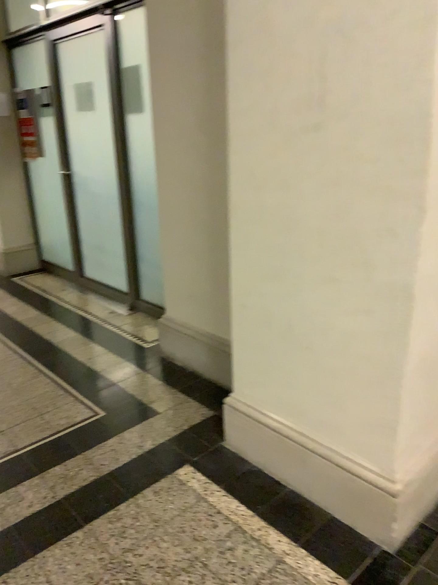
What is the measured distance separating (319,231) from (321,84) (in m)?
0.45

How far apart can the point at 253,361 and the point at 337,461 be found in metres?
0.50

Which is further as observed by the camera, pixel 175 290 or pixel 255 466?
pixel 175 290

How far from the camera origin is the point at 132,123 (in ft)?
11.5

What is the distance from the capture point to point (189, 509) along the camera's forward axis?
1835mm

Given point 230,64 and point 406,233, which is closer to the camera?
point 406,233

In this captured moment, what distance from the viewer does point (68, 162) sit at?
4.18 meters

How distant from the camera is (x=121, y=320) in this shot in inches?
145

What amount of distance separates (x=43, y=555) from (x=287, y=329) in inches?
45.1

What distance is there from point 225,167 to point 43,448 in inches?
59.0

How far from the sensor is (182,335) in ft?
9.61

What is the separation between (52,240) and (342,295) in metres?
3.69

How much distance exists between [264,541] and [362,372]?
2.22ft

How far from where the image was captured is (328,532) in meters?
1.72

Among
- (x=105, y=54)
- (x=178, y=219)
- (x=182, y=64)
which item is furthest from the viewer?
(x=105, y=54)

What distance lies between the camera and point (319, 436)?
179cm

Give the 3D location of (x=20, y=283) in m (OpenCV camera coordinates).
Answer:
(-1.86, -0.03, 4.58)

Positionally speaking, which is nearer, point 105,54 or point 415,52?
point 415,52

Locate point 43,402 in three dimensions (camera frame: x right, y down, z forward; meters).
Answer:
(-0.94, 0.62, 2.61)

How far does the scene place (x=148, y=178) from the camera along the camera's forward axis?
3.55m

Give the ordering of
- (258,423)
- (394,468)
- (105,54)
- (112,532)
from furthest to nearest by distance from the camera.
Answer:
(105,54)
(258,423)
(112,532)
(394,468)

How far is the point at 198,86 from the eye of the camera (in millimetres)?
2410

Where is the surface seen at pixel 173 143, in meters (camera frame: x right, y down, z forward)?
(-0.24, -0.76, 2.60)
